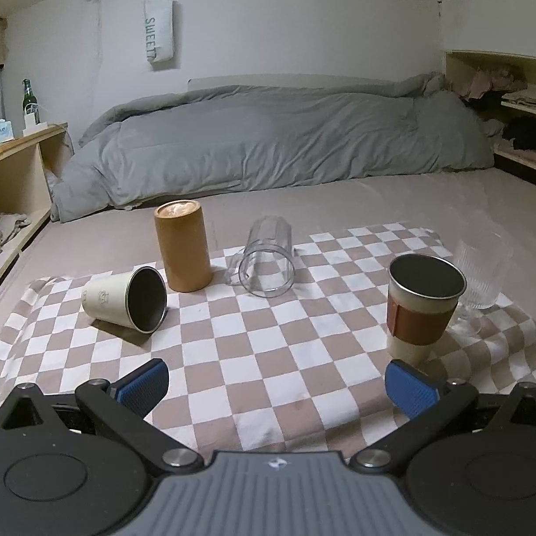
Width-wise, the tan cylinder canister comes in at 6.8 cm.
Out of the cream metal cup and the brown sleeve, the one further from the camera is the cream metal cup.
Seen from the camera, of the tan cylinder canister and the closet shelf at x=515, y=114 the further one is the closet shelf.
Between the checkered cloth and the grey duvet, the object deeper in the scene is the grey duvet.
